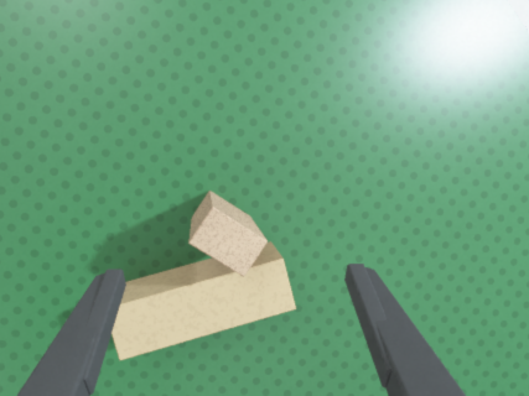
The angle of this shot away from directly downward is 12°.
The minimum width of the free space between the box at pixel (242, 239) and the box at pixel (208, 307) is 0.9 centimetres.
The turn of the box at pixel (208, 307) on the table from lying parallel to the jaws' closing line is 13°.
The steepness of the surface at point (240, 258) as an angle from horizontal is 0°.
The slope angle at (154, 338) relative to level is 0°.
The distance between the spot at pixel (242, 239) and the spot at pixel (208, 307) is 7.7 centimetres.
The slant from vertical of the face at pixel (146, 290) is 0°.
